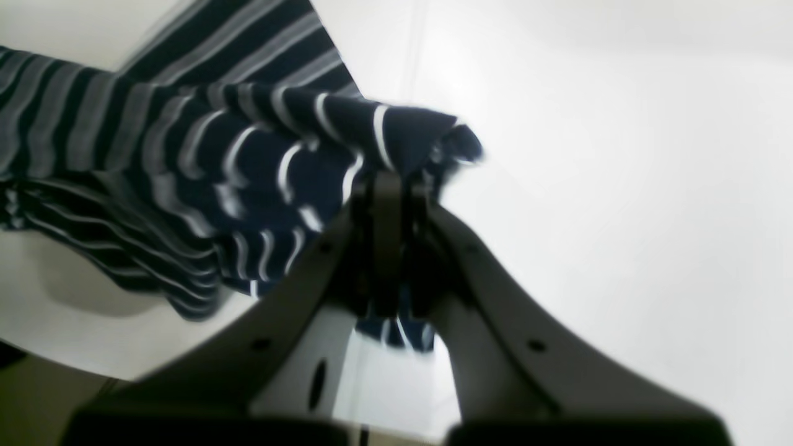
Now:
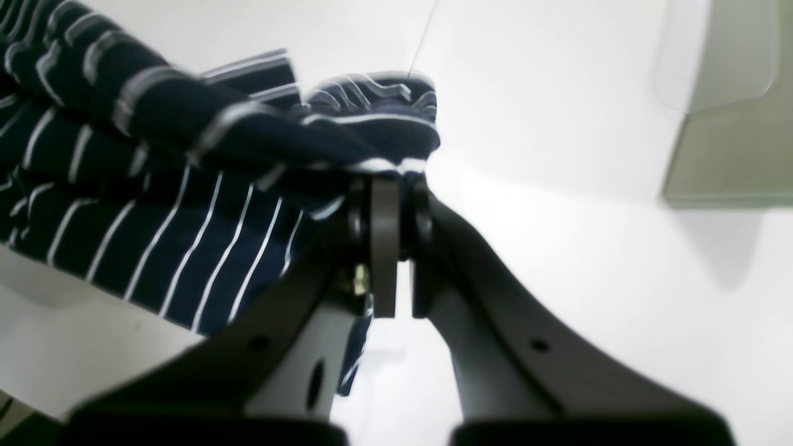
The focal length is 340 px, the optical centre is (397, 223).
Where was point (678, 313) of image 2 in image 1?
out of view
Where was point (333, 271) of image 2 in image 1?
on the gripper
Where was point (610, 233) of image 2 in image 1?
[791, 107]
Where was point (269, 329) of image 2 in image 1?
on the gripper
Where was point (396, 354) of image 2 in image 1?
hidden
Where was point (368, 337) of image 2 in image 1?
hidden
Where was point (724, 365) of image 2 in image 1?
out of view
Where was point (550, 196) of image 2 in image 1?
[688, 65]
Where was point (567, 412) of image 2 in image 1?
on the gripper
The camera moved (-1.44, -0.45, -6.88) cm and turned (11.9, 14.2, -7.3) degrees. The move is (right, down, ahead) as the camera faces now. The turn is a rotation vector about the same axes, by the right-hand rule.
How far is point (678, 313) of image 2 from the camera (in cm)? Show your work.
In image 1: out of view, so can't triangulate
Estimated depth ≈ 43.5 cm
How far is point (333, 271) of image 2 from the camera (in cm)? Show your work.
In image 1: it moves with the camera, so can't triangulate
Estimated depth ≈ 7.8 cm
